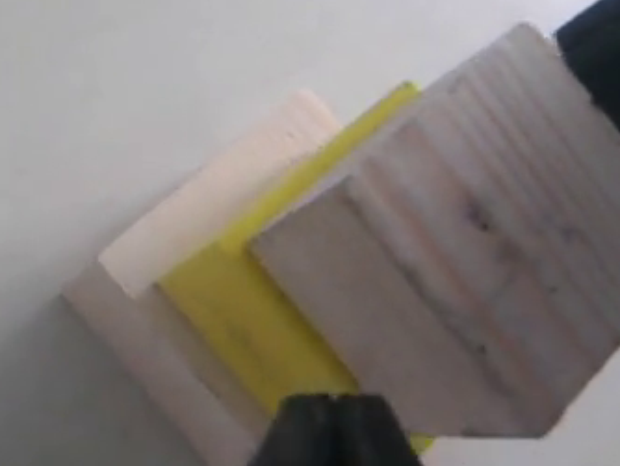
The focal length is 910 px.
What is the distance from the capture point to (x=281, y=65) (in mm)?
342

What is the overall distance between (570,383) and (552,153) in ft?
0.121

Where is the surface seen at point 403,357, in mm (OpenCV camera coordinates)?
(16, 22, 159)

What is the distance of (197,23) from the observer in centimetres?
33.3

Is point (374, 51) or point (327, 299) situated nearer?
point (327, 299)

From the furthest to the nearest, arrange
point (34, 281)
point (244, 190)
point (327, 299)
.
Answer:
point (34, 281) → point (244, 190) → point (327, 299)

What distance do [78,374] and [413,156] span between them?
19.0 centimetres

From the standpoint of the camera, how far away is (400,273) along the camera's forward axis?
0.141 m

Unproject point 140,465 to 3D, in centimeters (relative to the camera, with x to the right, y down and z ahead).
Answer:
(-5.5, 7.5, 30.0)

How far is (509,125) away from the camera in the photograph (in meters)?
0.146

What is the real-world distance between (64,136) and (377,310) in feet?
0.611

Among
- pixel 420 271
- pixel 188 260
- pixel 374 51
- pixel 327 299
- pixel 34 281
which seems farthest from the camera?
pixel 374 51

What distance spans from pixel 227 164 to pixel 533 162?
116 millimetres

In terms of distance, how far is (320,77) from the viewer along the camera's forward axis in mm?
348

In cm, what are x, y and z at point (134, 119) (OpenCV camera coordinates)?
(-6.1, -3.9, 31.8)

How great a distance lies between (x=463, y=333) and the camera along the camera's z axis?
0.456ft

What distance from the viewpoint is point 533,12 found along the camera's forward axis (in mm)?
391

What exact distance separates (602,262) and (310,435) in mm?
68

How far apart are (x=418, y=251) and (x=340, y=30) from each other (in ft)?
0.755

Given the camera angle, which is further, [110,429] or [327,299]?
[110,429]

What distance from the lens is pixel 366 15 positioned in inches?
14.16

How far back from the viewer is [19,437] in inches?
11.35

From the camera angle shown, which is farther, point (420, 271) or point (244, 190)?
point (244, 190)
